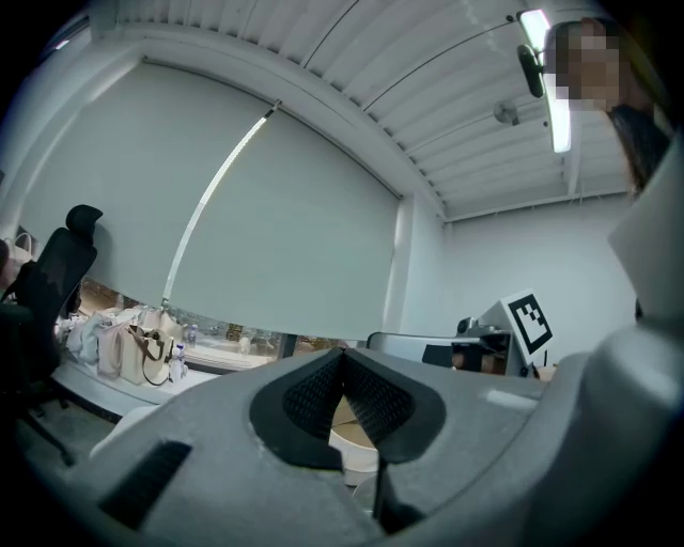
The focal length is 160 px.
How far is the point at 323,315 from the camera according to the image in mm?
1229

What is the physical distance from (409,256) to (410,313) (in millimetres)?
606

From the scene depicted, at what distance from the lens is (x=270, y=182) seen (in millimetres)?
1044

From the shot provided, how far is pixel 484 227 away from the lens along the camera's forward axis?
1.936 meters

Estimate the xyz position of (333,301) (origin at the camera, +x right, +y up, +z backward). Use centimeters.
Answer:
(-6.0, -25.8, -129.8)

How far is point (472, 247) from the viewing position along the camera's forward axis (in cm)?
201.6

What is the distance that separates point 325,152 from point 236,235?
114.1 centimetres

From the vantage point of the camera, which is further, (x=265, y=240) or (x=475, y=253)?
(x=475, y=253)

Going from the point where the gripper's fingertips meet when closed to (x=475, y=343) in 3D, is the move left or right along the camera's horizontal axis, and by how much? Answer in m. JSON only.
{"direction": "right", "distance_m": 0.123}

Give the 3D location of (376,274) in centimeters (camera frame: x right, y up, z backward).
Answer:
(36.2, -3.9, -163.2)

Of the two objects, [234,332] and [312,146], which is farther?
[312,146]

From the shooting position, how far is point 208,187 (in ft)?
2.595

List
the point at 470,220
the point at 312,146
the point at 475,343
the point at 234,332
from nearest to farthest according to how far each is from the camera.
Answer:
1. the point at 475,343
2. the point at 234,332
3. the point at 312,146
4. the point at 470,220

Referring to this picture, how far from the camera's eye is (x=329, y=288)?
128.0 cm

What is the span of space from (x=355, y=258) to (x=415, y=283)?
0.767m

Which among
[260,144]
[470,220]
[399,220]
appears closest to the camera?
[260,144]

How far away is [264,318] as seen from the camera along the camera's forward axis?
0.970 meters

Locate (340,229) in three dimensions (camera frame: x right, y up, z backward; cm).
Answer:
(-0.9, 36.1, -138.9)

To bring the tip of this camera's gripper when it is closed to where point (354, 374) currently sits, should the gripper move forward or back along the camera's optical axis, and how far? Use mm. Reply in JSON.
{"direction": "back", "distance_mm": 18}

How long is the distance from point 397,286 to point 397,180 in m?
1.305

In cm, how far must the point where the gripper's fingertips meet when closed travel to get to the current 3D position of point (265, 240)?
106.7

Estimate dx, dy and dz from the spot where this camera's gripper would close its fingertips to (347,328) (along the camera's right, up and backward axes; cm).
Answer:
(4.8, -45.5, -124.7)

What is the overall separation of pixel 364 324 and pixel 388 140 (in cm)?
195.9

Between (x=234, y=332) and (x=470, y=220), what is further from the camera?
(x=470, y=220)

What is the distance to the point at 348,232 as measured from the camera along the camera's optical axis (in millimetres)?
1447

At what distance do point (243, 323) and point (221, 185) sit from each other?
2.958ft

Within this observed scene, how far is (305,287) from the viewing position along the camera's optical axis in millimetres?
1158
